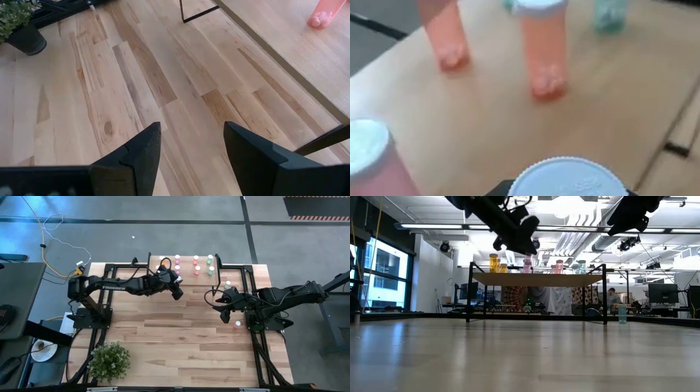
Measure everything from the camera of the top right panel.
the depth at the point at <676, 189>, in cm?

33.2

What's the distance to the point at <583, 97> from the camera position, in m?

0.219

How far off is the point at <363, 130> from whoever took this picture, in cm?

13.2

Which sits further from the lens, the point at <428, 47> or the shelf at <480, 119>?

point at <428, 47>

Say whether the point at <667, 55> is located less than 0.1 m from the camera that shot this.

no

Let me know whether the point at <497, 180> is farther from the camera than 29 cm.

no

